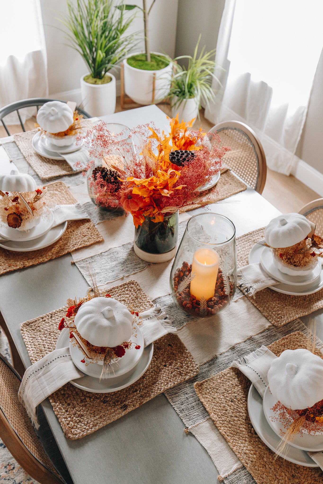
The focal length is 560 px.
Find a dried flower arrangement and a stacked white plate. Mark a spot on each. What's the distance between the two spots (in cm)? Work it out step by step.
Dried flower arrangement: at (153, 168), depth ~ 160.0 cm
Stacked white plate: at (116, 369), depth ~ 152.0 cm
Offset across the image ~ 56.6 cm
Depth offset = 160.0 - 152.0 = 8.0 cm
Straight-line distance = sqrt(offset across the image**2 + depth offset**2) = sqrt(56.6**2 + 8.0**2) = 57.2 cm
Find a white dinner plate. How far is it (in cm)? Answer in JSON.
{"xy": [110, 382], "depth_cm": 152.3}
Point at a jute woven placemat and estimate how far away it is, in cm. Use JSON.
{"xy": [119, 402], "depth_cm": 149.8}
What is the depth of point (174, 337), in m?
1.66
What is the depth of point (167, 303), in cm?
176.2
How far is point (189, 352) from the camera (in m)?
1.62
